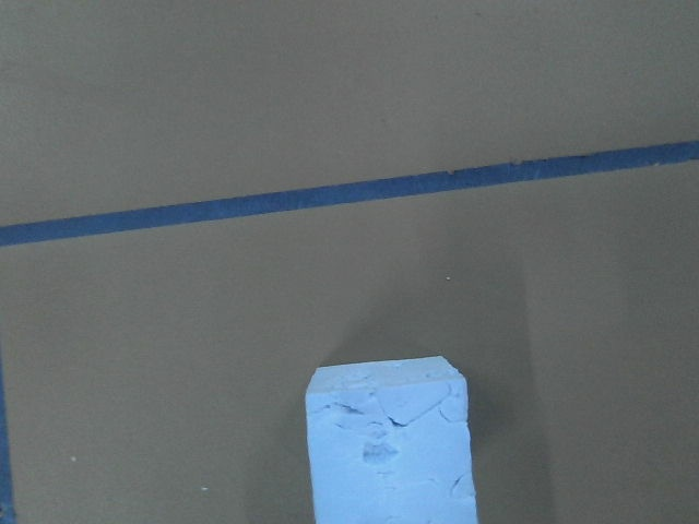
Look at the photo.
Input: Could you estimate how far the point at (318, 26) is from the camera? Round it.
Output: Approximately 25 cm
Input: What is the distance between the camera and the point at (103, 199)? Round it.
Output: Approximately 25 cm
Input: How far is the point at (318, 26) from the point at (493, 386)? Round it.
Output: Approximately 20 cm
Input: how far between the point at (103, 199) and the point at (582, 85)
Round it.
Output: Approximately 24 cm
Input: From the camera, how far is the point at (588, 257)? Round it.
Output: Approximately 25 cm
